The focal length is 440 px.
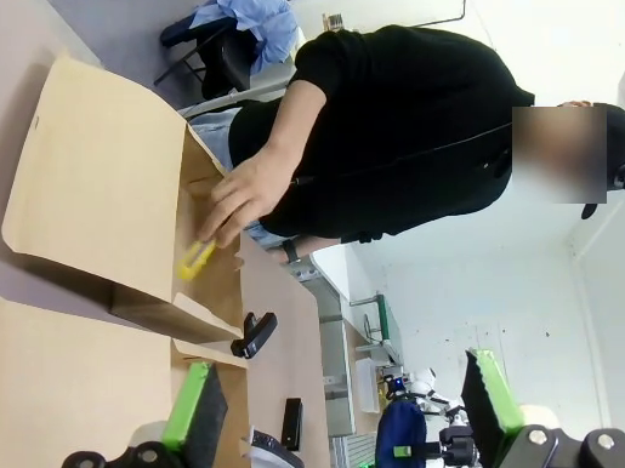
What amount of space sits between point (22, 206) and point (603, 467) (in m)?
0.415

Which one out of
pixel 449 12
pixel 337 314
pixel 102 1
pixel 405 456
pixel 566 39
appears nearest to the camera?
pixel 405 456

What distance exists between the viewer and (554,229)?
145.55 inches

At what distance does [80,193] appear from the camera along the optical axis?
37.6 centimetres

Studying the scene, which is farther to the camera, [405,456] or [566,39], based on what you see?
[566,39]

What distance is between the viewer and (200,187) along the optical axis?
2.188ft

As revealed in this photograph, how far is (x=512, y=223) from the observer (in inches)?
145.67

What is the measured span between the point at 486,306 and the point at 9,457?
4.029 meters

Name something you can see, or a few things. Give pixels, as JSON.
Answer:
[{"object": "yellow utility knife", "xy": [198, 257]}]

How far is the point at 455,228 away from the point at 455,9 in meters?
1.950

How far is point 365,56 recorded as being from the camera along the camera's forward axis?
697mm

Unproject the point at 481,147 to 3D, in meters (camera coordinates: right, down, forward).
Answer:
(0.316, -0.166, 0.777)

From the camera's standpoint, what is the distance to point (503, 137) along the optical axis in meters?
0.766

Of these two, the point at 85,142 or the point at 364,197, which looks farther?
the point at 364,197

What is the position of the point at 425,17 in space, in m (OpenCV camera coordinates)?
(0.944, -1.867, 3.379)

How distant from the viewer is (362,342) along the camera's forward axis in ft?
7.784

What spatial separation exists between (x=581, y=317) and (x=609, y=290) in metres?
0.488

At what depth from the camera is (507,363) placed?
3460 mm
